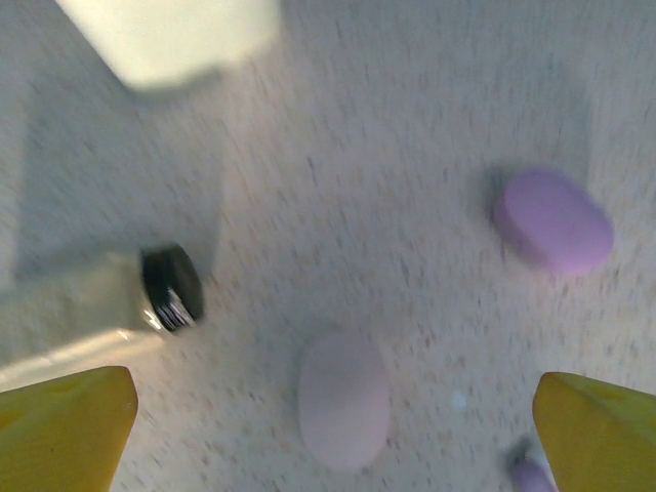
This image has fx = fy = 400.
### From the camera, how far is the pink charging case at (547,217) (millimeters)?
198 mm

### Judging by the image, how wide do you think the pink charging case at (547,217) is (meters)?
0.058 m

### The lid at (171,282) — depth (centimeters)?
18.0 cm

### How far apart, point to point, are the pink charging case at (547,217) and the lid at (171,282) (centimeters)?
18.4 cm

